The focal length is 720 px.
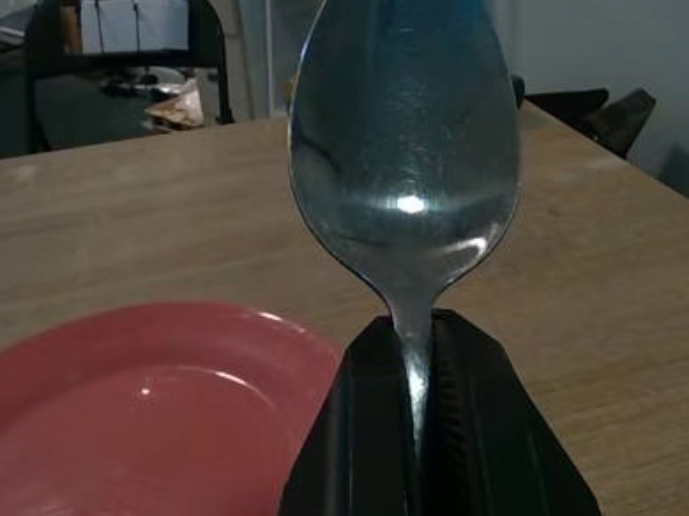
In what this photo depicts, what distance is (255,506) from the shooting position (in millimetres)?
278

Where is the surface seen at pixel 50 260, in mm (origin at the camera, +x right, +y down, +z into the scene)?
(-192, 1, 465)

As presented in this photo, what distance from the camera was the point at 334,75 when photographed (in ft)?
0.410

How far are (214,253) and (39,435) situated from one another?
0.171 meters

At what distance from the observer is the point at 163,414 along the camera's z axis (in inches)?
12.86

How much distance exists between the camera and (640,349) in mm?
356

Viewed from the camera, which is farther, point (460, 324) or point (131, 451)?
point (131, 451)

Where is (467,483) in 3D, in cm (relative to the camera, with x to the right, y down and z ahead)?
(1.2, 2.2, 7.1)

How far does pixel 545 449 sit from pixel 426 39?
77 millimetres

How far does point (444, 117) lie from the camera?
0.399ft

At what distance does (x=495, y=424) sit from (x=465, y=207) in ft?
0.164

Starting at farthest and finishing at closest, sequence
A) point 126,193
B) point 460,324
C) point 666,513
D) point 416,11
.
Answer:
point 126,193
point 666,513
point 416,11
point 460,324

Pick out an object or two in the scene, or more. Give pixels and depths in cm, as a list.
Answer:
- spoon (403, 165): 11.9 cm

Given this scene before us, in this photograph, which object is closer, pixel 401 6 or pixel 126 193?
pixel 401 6

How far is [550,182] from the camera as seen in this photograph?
0.521 m

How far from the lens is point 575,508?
0.232 feet

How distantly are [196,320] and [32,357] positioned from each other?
0.269 ft

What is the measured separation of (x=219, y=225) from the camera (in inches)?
19.41
